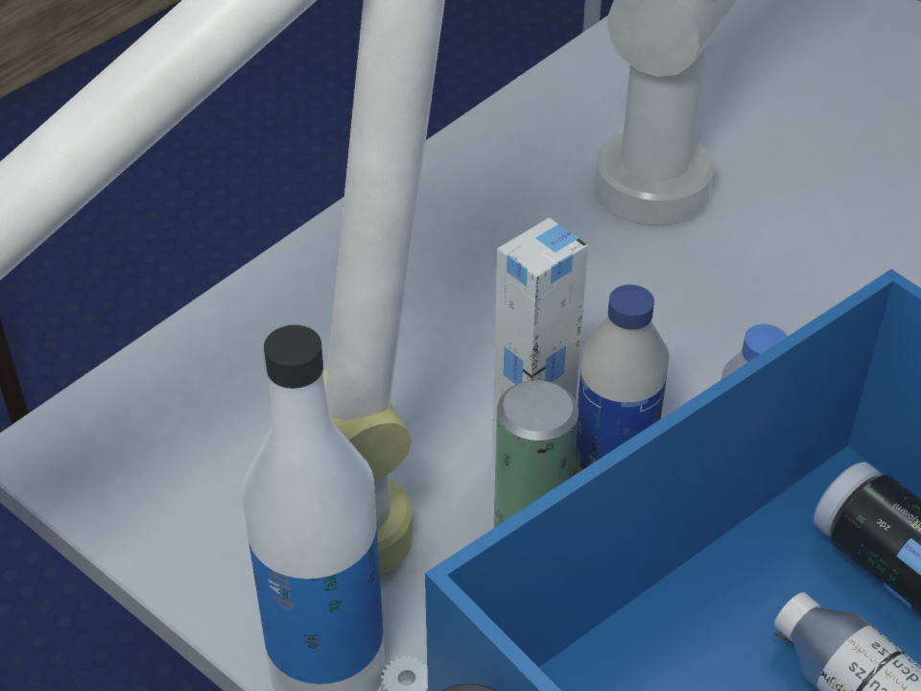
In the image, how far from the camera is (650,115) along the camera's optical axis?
1259mm

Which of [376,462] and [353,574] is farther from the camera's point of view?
[376,462]

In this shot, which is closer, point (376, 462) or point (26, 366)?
point (376, 462)

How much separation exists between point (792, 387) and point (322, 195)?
1713mm

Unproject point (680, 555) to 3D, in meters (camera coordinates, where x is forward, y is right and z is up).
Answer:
(1.045, 0.152, -0.144)

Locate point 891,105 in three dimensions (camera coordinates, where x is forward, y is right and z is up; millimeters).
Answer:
(1440, 409, 228)

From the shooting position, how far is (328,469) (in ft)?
2.73

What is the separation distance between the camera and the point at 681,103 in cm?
124.9

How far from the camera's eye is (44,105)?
9.236ft

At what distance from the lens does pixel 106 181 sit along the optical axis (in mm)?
739

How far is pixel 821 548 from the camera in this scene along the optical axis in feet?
3.50

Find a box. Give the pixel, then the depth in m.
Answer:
(538, 310), 0.984 m

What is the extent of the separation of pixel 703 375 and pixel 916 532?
0.788 ft

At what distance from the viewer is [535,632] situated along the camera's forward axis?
3.162 feet

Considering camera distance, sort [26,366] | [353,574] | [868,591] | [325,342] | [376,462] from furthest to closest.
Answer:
[26,366], [325,342], [868,591], [376,462], [353,574]

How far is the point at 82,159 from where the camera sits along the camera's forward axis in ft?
2.37

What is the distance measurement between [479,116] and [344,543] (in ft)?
2.17

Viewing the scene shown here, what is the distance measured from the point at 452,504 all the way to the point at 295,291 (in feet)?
0.85
